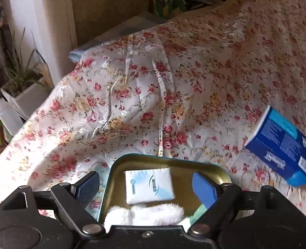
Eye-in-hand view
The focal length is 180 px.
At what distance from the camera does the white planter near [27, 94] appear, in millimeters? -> 432 millimeters.
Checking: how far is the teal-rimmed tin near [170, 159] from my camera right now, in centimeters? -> 30.0 centimeters.
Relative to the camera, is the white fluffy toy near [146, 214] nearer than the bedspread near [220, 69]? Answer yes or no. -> Yes.
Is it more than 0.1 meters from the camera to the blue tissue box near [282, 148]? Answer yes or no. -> Yes.
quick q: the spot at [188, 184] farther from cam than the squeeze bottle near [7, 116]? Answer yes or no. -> No.
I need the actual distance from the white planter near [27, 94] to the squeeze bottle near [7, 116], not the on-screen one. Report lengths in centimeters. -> 9.7 centimeters.
